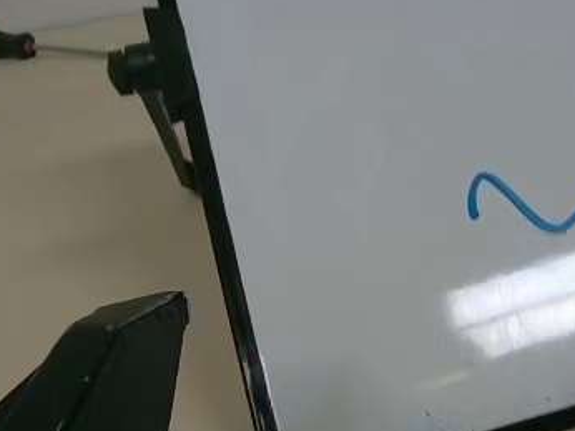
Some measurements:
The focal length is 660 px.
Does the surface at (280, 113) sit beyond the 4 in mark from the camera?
Yep.
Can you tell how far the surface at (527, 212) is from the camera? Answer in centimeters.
~16.9 cm.
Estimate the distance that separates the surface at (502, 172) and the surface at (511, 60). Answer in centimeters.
~3.7 cm.
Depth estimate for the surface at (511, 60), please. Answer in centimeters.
~18.9 cm.
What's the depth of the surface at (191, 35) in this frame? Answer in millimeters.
~193 mm.
